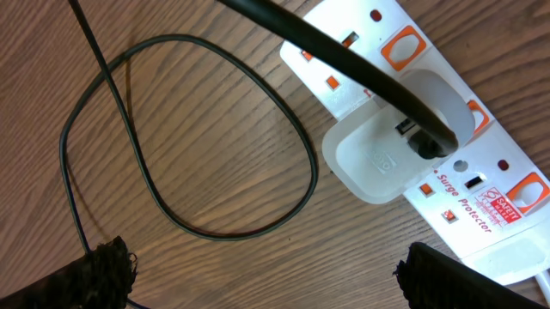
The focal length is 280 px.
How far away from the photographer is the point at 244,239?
0.817ft

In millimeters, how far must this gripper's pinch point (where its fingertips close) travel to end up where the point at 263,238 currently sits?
154

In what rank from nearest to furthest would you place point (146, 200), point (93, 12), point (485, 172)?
point (485, 172)
point (93, 12)
point (146, 200)

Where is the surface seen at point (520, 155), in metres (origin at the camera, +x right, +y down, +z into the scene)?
(0.138, 0.001, 0.153)

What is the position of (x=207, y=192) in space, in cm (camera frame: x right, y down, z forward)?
(-5.6, 3.4, 24.3)

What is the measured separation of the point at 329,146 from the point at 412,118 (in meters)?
0.078

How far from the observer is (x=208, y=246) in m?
0.263

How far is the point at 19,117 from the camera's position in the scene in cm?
27.4

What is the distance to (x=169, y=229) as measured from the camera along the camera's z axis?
269 millimetres

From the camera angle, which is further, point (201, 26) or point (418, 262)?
point (201, 26)

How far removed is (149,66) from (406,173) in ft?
0.656

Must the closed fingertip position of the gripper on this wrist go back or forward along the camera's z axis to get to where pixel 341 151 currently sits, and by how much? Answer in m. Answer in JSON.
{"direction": "forward", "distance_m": 0.045}

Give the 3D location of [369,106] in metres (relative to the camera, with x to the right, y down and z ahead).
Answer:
(0.047, -0.022, 0.135)

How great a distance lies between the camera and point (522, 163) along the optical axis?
154 mm

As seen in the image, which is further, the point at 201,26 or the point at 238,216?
the point at 238,216

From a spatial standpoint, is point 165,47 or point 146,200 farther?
point 146,200

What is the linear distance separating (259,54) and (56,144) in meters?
0.227

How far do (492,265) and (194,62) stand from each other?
243mm

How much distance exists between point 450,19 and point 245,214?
0.199m

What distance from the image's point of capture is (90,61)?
0.233 m

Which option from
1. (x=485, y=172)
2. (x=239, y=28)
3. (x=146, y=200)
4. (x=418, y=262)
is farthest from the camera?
(x=146, y=200)

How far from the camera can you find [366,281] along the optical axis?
230 mm

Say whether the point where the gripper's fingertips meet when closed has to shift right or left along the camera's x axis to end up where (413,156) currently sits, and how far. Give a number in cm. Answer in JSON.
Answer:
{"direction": "right", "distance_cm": 6.7}

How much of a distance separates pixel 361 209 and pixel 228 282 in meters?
0.151

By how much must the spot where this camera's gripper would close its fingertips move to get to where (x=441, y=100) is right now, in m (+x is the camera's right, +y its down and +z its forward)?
(0.075, -0.058, 0.027)

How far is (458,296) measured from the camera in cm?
7.0

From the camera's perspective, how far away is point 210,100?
0.706 ft
